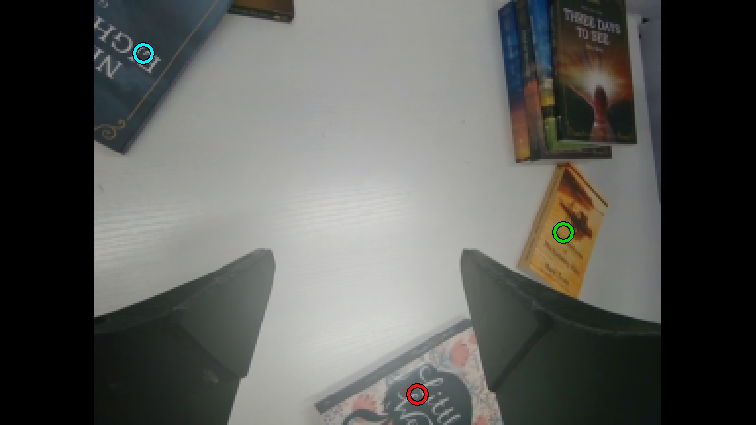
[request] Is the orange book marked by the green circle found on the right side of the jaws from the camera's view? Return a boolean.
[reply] true
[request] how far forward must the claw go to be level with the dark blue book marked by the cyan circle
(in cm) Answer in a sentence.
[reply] The forward distance from the fingertips along the approach axis to the dark blue book marked by the cyan circle is 17.0 centimetres.
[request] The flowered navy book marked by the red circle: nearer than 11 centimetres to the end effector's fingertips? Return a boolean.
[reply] false
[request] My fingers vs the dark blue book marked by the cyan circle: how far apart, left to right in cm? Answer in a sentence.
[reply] The left/right displacement of the dark blue book marked by the cyan circle relative to the tool tip is 16.7 centimetres to the left.
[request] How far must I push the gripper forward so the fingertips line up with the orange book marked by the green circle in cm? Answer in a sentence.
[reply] In the gripper's forward direction, the gap from the tips to the orange book marked by the green circle measures 19.9 centimetres.
